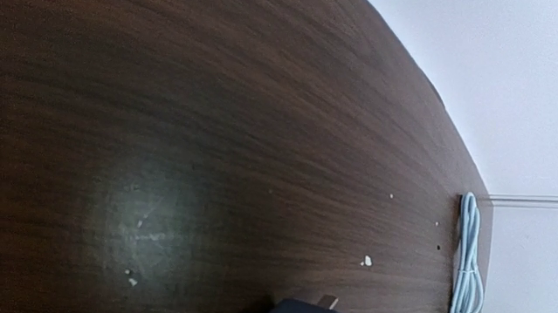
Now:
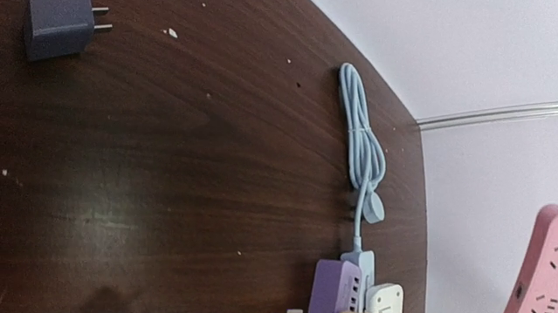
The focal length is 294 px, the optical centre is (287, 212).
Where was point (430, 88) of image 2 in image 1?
[516, 179]
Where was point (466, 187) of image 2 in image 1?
[525, 270]
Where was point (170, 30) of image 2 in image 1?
[366, 257]
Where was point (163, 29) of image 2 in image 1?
[361, 260]
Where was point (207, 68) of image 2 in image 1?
[388, 287]
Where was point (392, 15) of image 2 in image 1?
[514, 131]
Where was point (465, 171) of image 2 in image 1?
[527, 254]
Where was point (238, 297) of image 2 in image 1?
out of view
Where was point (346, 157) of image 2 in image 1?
[451, 294]
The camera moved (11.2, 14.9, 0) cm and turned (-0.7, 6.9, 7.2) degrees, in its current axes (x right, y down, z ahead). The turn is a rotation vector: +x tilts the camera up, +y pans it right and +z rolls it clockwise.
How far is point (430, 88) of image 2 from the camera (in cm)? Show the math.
Same point in image 1: (516, 179)
Lens distortion: too large to triangulate
Estimated depth ≈ 59.8 cm
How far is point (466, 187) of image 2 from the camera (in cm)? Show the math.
Same point in image 1: (525, 270)
Lens distortion: too large to triangulate
Estimated depth ≈ 72.1 cm
